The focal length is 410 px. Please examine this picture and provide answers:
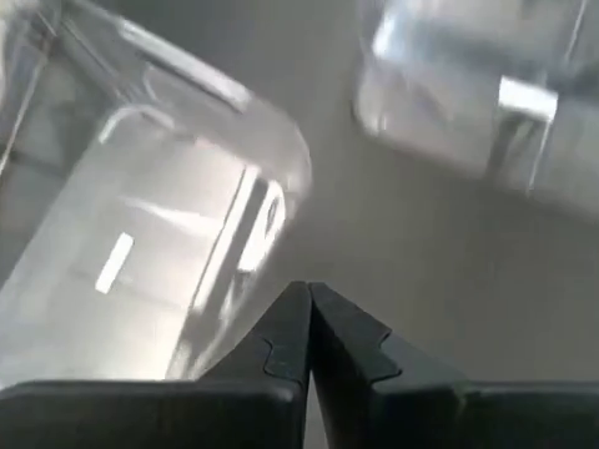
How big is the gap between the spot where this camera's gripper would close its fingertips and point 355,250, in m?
0.162

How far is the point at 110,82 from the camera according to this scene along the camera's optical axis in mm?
281

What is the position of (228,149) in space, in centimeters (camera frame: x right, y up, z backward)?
(-4.9, 5.2, -27.6)

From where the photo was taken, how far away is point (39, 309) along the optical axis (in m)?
0.268

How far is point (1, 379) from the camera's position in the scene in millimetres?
264

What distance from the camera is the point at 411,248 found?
268mm

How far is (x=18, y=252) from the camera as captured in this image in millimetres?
271

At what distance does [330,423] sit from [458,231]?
21.4 cm

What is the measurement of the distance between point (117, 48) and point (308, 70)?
0.138 meters

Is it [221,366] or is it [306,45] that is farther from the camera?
[306,45]

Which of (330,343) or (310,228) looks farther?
(310,228)

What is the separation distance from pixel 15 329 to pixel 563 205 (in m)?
0.378

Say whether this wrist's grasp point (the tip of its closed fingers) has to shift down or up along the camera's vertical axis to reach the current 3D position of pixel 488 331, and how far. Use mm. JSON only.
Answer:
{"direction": "down", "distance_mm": 48}

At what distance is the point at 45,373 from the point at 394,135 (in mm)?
287

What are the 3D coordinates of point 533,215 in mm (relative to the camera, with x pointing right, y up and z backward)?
(151, 6, -269)

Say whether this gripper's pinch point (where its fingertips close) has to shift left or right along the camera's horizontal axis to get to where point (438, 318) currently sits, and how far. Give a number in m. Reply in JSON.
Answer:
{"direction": "right", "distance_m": 0.085}

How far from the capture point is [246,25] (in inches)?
11.29

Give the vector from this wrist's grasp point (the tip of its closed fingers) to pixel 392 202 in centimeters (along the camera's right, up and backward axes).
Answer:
(5.7, 3.5, -16.1)

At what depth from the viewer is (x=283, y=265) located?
0.268 meters

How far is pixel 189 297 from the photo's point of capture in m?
0.267

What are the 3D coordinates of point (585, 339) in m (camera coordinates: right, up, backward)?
(0.180, -0.073, -0.261)

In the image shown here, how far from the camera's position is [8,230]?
272 mm

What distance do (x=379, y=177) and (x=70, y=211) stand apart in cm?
21.4

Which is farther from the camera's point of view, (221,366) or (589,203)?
(589,203)

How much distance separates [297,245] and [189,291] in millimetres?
79
